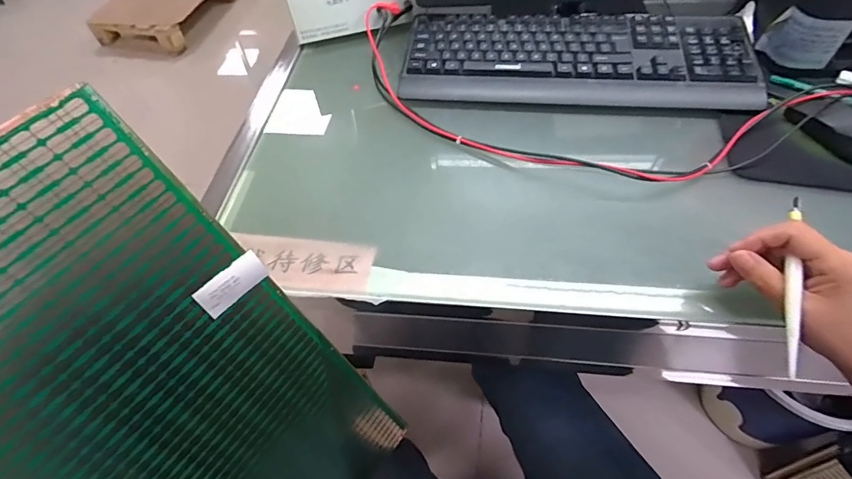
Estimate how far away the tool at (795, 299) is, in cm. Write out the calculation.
Opposite edges: (794, 197), (793, 379)
Actual size across the view ≈ 13.5 cm
Size in the image = sqrt((794 - 793)^2 + (379 - 197)^2) = 182 px
Focal length ≈ 450 px
Distance = focal length * actual size / size in the image = 450 * 13.5 / 182 = 33.4 cm
